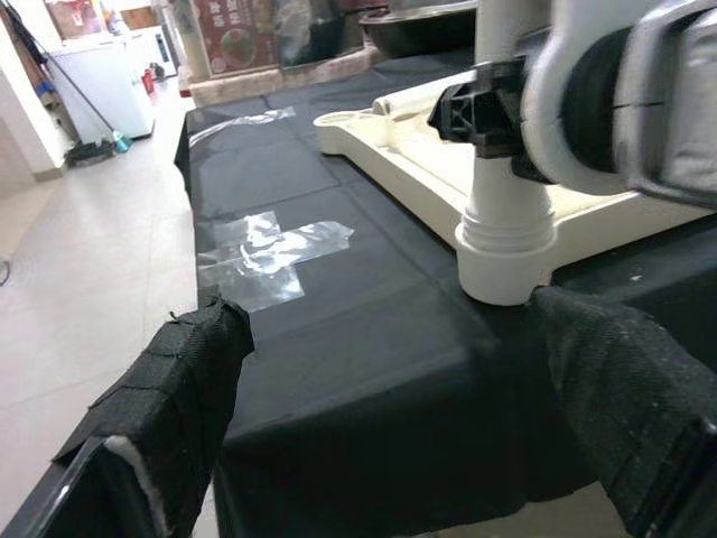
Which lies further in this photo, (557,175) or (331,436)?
(331,436)

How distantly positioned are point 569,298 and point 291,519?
20.5cm

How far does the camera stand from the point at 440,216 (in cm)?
34.4

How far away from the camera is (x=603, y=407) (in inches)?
3.05

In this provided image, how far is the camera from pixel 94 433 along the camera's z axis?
60 millimetres

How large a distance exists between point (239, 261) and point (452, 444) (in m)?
0.21

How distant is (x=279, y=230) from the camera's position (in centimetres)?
40.2

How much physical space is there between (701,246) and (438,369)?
0.654 feet

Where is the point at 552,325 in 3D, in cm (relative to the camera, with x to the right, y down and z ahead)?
(4.0, 1.1, 9.7)

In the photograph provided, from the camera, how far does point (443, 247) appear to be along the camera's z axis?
343mm

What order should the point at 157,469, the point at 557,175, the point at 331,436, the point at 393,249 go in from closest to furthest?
the point at 157,469 → the point at 557,175 → the point at 331,436 → the point at 393,249

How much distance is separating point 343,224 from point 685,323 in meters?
0.25

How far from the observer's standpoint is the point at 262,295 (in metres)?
0.32

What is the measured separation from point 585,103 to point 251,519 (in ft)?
0.77

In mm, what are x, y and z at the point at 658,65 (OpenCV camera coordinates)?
(76, -53, 117)

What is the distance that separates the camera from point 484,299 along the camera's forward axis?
276 mm

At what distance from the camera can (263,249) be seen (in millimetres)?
376

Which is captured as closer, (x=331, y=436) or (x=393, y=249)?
(x=331, y=436)

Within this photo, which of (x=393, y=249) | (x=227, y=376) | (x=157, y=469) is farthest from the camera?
(x=393, y=249)

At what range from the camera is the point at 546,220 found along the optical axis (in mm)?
248

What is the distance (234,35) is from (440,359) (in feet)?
3.90

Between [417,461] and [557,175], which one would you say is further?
[417,461]

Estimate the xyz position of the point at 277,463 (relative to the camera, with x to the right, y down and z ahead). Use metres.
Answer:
(-0.042, 0.095, 0.227)
